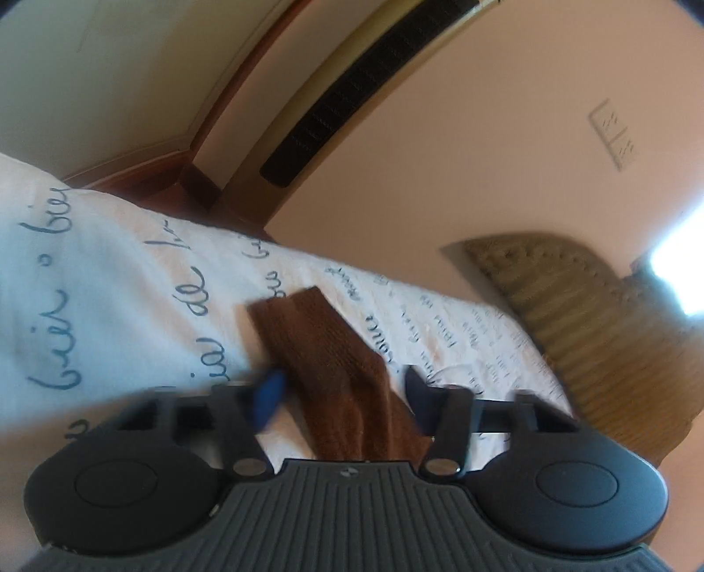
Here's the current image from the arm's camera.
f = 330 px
How far off is the spot at x=226, y=133 from whoever took this picture?
Answer: 73.6 cm
Quick one: depth of the spot at x=408, y=164?
Answer: 69.7 cm
depth check: the spot at x=174, y=168 beyond the spot at x=520, y=164?
Answer: yes
